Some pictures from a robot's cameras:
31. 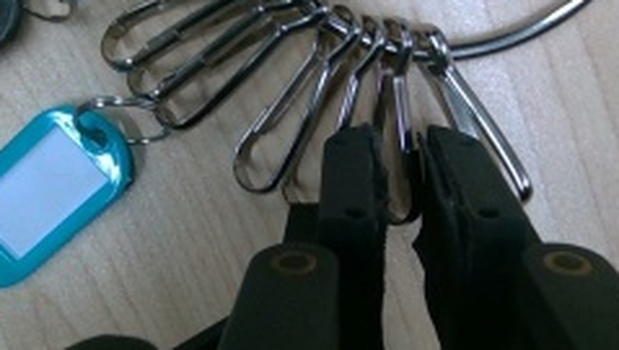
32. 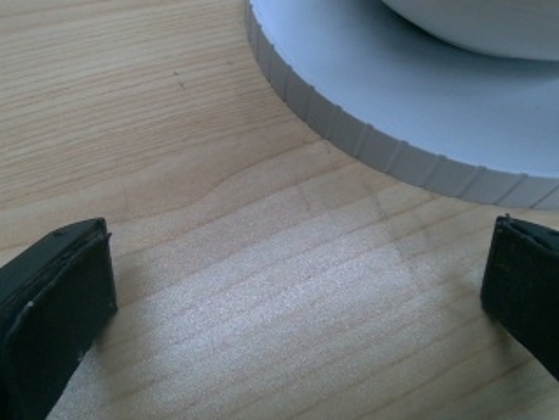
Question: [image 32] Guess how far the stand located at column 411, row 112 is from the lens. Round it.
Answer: 6 inches

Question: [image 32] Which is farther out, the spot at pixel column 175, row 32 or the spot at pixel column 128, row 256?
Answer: the spot at pixel column 175, row 32

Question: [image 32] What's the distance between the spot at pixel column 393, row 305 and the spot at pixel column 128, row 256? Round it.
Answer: 4 inches

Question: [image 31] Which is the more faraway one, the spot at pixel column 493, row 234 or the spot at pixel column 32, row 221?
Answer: the spot at pixel column 32, row 221

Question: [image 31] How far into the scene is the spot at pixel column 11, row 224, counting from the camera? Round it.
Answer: 5 inches

